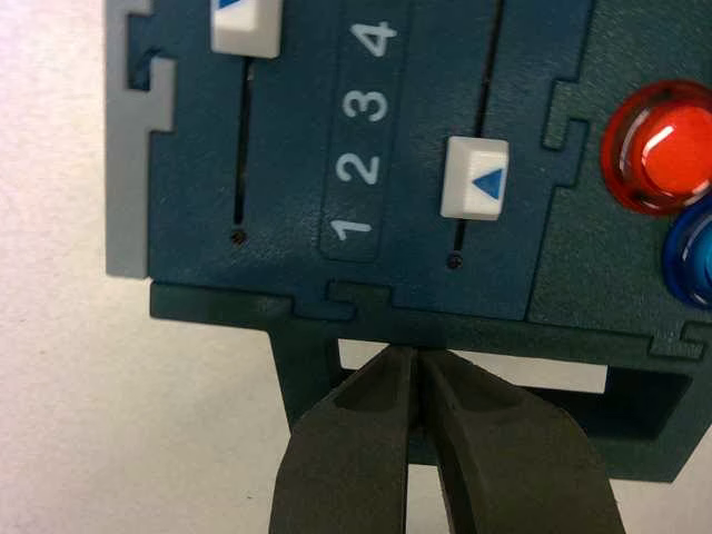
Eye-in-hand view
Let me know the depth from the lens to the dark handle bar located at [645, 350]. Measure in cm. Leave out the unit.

12.6

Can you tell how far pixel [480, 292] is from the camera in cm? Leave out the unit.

12.3

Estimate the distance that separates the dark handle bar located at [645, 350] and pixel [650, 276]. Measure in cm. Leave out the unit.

2.1

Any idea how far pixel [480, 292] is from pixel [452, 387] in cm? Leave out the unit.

3.4

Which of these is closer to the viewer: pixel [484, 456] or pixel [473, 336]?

pixel [484, 456]

